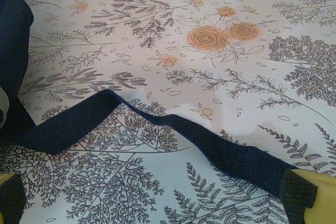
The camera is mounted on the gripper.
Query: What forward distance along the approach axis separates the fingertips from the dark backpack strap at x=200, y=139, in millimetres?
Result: 81 millimetres
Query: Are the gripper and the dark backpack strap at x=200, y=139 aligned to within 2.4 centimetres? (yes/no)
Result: no
